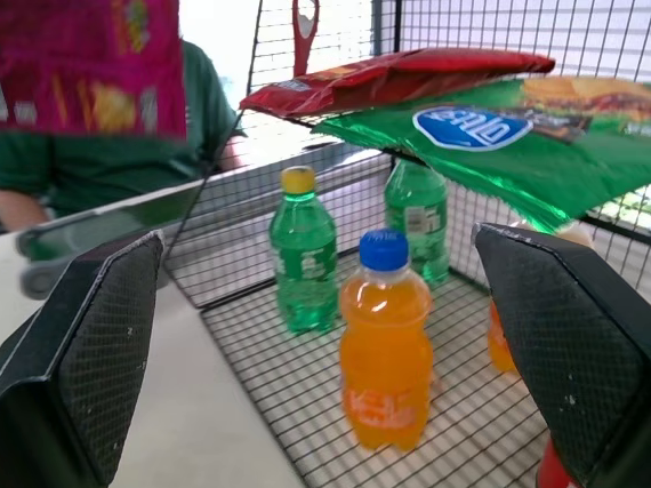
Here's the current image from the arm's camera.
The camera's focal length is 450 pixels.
Would a 8.4 cm slot accommodate the green bottle @ x=303, y=233 widthwise? Return a boolean. true
The green bottle @ x=303, y=233 is how far from the camera? Round it. 38 cm
From the green bottle @ x=303, y=233, how far is the red chip bag @ x=390, y=79? Round it. 16 cm
I'd like to know the distance between the green T-shirt @ x=82, y=173 and the green chip bag @ x=556, y=145. Round it. 86 cm
